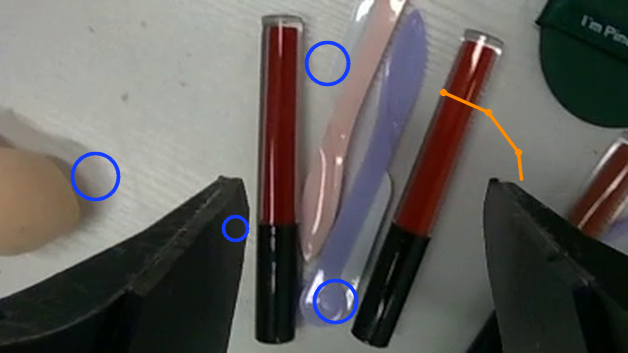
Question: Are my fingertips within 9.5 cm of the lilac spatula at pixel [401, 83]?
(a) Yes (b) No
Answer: a

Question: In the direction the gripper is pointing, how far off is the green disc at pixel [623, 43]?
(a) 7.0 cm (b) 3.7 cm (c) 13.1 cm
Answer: a

